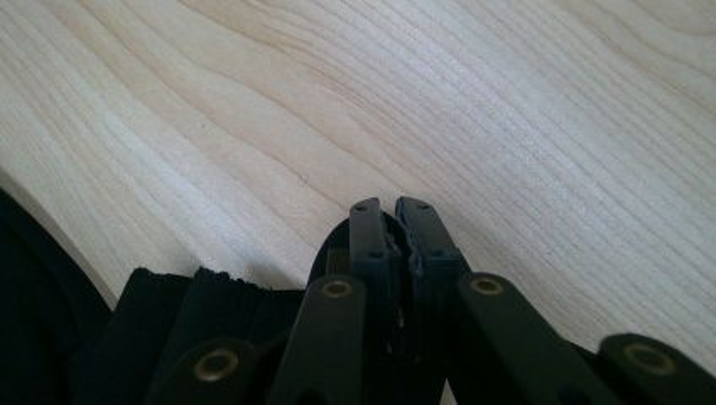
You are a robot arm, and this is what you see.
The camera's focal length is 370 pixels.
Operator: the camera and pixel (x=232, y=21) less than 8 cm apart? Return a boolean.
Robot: False
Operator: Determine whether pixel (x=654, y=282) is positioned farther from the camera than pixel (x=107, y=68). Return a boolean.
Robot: False
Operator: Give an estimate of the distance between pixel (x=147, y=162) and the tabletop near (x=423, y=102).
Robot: 9.6 cm
